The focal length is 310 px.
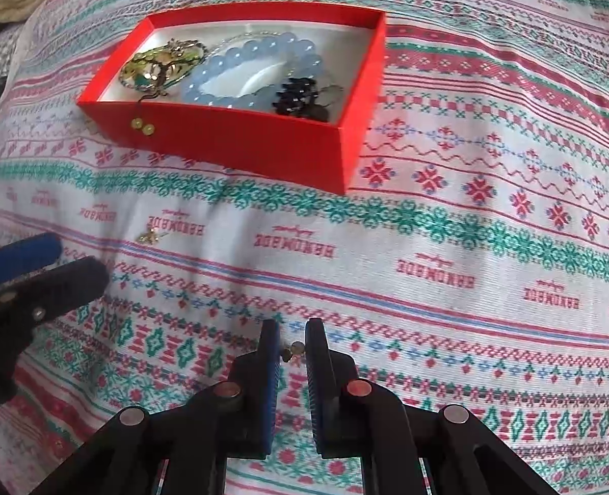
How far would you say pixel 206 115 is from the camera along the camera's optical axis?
0.417 ft

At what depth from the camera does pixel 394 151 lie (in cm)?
16.3

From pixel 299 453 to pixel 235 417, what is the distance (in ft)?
0.216

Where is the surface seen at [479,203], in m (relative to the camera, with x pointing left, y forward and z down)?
(-0.091, 0.144, -0.023)

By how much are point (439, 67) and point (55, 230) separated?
0.971ft

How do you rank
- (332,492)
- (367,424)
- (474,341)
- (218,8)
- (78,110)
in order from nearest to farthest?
(367,424) < (332,492) < (474,341) < (218,8) < (78,110)

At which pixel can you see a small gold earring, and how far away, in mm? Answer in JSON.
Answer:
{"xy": [152, 237], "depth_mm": 169}

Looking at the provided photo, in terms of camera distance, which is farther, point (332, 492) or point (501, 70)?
point (501, 70)

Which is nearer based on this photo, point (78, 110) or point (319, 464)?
point (319, 464)

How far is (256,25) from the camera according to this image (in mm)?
159

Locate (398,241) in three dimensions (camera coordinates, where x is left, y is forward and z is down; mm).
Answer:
(-45, 147, -3)

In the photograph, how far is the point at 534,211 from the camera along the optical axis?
0.459 feet

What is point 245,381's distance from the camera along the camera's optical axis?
0.083 meters

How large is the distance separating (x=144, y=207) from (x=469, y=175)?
18.9 cm

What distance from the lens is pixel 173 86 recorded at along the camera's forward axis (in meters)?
0.151

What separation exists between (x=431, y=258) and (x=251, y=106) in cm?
11.5

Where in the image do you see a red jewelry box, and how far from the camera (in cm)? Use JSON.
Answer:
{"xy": [240, 140], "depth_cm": 14.1}

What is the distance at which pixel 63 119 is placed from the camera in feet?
0.668

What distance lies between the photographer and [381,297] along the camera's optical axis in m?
0.142
